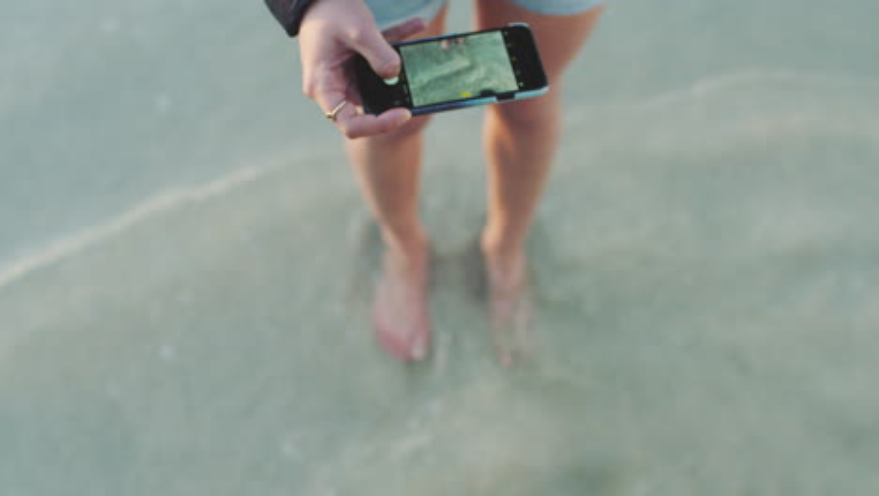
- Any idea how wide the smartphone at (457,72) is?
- approx. 5.6 centimetres
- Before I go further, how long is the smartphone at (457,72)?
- approx. 13.8 centimetres
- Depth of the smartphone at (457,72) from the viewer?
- approx. 85.3 centimetres
